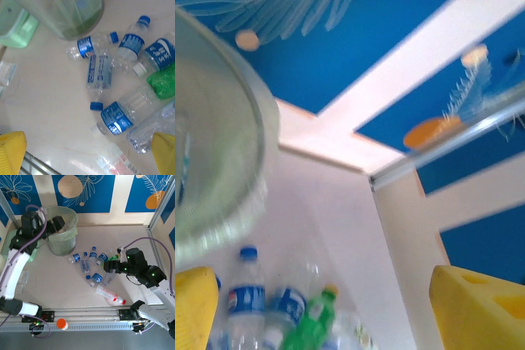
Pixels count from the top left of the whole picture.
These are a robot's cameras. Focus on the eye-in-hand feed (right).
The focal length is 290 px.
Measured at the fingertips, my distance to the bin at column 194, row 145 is 0.291 metres.
